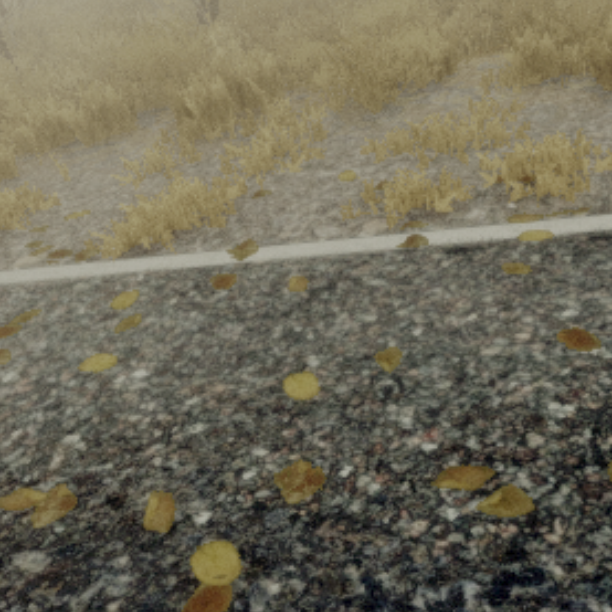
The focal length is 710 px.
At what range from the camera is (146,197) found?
173 inches

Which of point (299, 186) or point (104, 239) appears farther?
point (299, 186)

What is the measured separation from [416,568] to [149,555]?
2.26 feet

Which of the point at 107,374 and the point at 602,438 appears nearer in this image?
the point at 602,438

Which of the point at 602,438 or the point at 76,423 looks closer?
the point at 602,438

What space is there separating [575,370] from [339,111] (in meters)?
3.74

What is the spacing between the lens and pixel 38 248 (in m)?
4.36

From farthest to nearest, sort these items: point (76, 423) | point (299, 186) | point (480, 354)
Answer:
1. point (299, 186)
2. point (76, 423)
3. point (480, 354)

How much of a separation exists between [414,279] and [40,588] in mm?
1597

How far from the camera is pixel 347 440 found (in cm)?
211

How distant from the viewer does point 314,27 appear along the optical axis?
734 cm

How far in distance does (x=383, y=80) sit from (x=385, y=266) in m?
2.54

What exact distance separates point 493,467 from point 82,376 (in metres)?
1.57

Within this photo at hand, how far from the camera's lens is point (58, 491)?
7.23ft

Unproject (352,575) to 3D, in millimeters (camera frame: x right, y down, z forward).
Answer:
(123, 609, 1728)

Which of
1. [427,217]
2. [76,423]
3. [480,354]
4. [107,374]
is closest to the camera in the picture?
[480,354]

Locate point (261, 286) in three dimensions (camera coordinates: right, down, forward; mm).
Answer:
(-167, -105, 3066)

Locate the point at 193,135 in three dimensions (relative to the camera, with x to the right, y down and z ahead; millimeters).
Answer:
(-838, -1346, 5497)

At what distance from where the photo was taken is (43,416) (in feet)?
8.51

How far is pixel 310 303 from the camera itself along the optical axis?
9.31ft

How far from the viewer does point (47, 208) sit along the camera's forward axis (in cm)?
492

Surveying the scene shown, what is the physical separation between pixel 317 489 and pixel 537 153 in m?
2.47

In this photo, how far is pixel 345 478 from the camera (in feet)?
6.53
